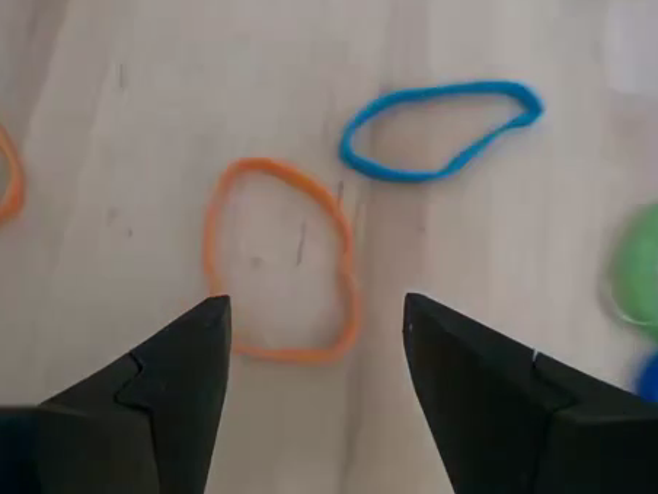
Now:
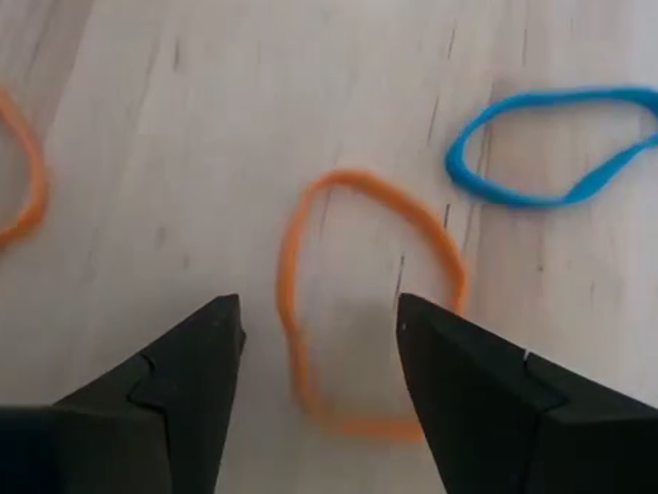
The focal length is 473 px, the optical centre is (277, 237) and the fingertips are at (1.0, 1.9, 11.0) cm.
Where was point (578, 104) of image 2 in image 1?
[451, 97]
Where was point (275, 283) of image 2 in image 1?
[201, 249]
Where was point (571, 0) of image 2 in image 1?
[444, 15]
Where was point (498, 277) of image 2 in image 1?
[384, 237]
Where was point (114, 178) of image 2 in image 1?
[74, 174]
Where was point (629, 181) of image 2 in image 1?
[495, 157]
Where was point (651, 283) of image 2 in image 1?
[513, 236]
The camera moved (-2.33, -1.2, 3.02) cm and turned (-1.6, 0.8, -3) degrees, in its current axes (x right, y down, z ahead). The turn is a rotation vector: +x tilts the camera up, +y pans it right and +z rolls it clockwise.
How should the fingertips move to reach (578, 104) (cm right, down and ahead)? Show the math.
In image 1: (451, 97)
Lens distortion: small
Corrected for the turn = (451, 97) rotated by (1.6, -0.8, 3) degrees = (452, 92)
Disparity in x = 452 - 578 = -126 px
Pixels from centre = 452 - 277 = 175 px
Depth = (focal length * move right - pixels from centre * move ahead) / disparity = (473 * (-2.33) - 175 * 3.02) / (-126) = (-1102.09 - 528.5) / (-126) = -1630.59 / (-126) = 12.9 cm
Right of the camera = (x - centre x) * depth / focal length = (578 - 277) * 12.9 / 473 = 8.2 cm
Down from the camera = (y - centre y) * depth / focal length = (104 - 237) * 12.9 / 473 = -3.6 cm
From the fingertips = (right, down, depth) - fingertips = (8.2, -3.6, 12.9) - (1.0, 1.9, 11.0) = (7.2, -5.5, 1.9) cm
Would closing now pinch that exact spot? no
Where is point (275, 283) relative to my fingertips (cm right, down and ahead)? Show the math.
In image 1: (201, 249)
Lens distortion: small
Corrected for the turn = (201, 249) rotated by (1.6, -0.8, 3) degrees = (194, 232)
Disparity in x = 194 - 275 = -81 px
Pixels from centre = 194 - 277 = -83 px
Depth = (focal length * move right - pixels from centre * move ahead) / disparity = (473 * (-2.33) - (-83) * 3.02) / (-81) = (-1102.09 - (-250.66)) / (-81) = -851.43 / (-81) = 10.5 cm
Right of the camera = (x - centre x) * depth / focal length = (275 - 277) * 10.5 / 473 = 0.0 cm
Down from the camera = (y - centre y) * depth / focal length = (283 - 237) * 10.5 / 473 = 1.0 cm
From the fingertips = (right, down, depth) - fingertips = (0.0, 1.0, 10.5) - (1.0, 1.9, 11.0) = (-1.0, -0.9, -0.5) cm
Would closing now pinch that exact spot? yes
